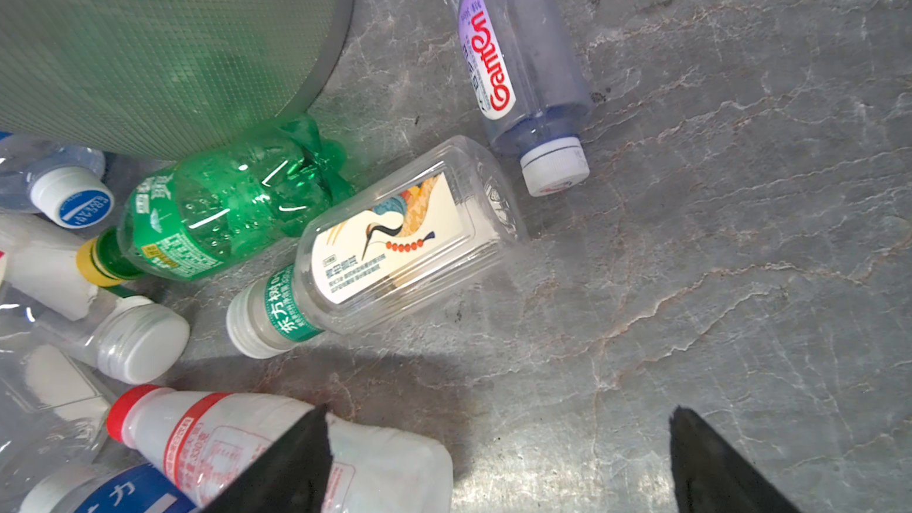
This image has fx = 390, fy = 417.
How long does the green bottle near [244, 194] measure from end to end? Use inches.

About 6.4 in

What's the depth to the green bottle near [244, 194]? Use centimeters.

About 19.9 cm

